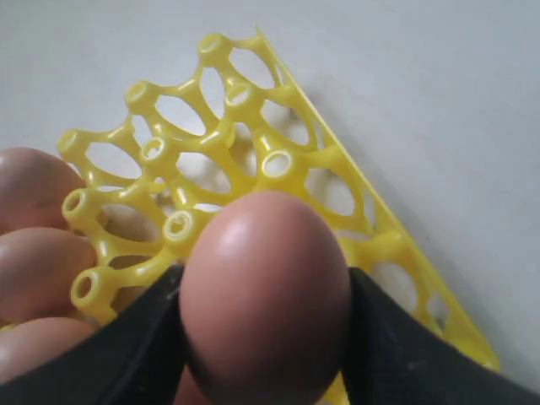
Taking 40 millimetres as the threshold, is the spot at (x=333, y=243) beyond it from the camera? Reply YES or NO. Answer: YES
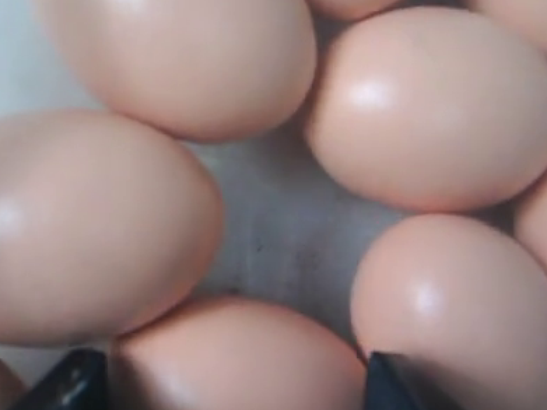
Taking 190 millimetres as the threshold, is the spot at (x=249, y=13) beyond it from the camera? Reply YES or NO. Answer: NO
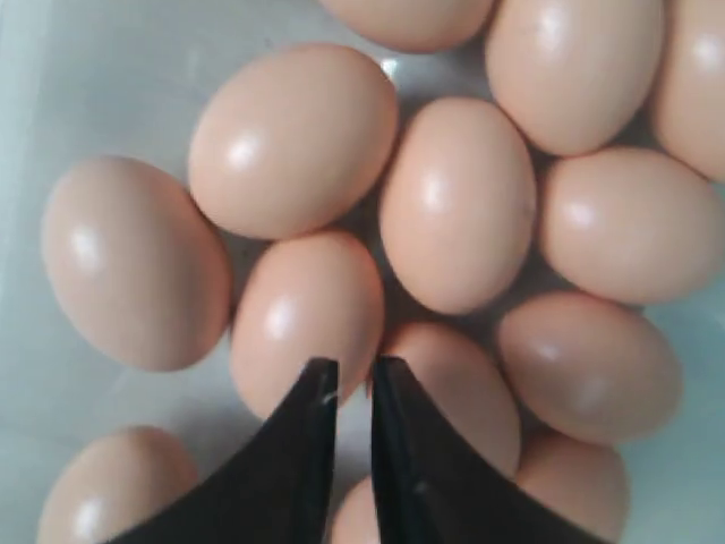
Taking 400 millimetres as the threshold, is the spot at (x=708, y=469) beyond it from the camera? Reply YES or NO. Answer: NO
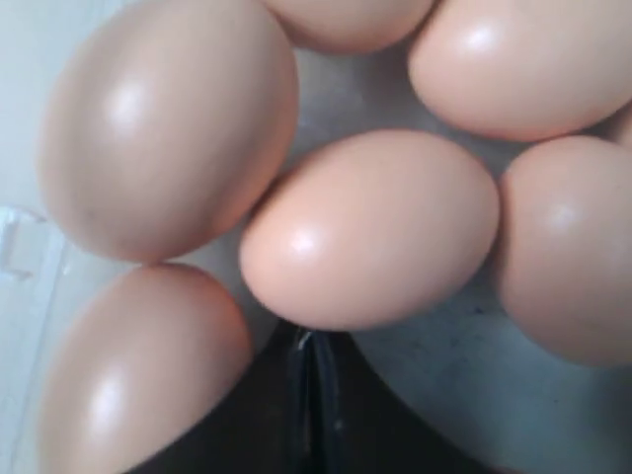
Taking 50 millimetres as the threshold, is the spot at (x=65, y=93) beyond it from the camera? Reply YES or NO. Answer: YES
